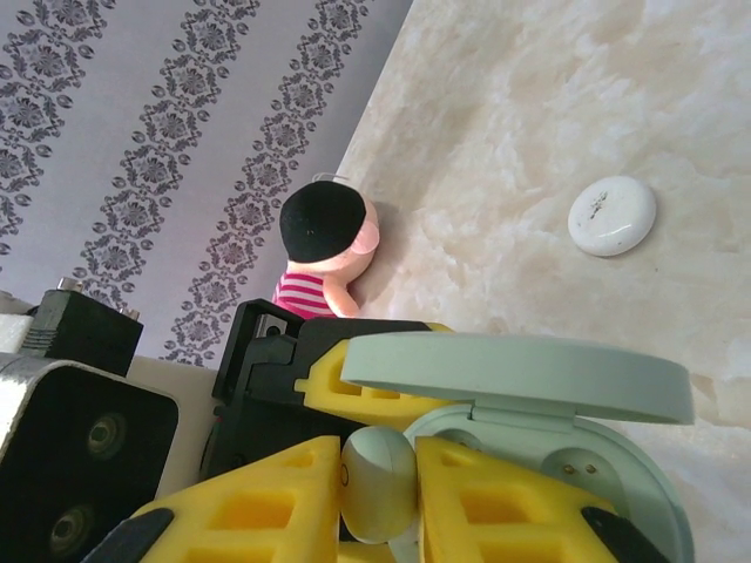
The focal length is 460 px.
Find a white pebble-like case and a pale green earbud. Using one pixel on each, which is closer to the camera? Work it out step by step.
White pebble-like case: pixel (611, 215), depth ≈ 26.5 cm
Pale green earbud: pixel (381, 481), depth ≈ 8.4 cm
Depths: 8.4 < 26.5
Answer: pale green earbud
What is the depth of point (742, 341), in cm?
21.4
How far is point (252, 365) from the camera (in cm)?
13.6
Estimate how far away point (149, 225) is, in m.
0.583
